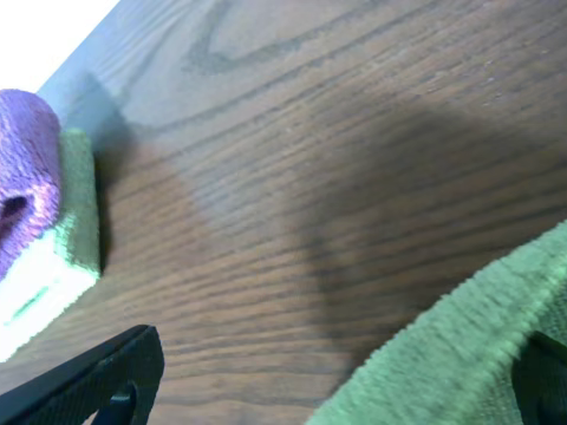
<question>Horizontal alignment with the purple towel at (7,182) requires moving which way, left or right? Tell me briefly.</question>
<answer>Confirmed: left.</answer>
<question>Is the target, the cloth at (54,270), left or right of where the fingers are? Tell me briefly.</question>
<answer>Left!</answer>
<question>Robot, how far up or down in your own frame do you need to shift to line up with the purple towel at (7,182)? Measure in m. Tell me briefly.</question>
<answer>0.008 m up.</answer>
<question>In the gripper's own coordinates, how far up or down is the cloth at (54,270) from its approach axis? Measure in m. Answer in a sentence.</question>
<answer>Move 0.044 m down.</answer>
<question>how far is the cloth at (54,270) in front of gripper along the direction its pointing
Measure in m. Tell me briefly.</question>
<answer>0.097 m or so.</answer>
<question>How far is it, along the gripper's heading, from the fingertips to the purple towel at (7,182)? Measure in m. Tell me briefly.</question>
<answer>0.091 m in the pointing direction.</answer>
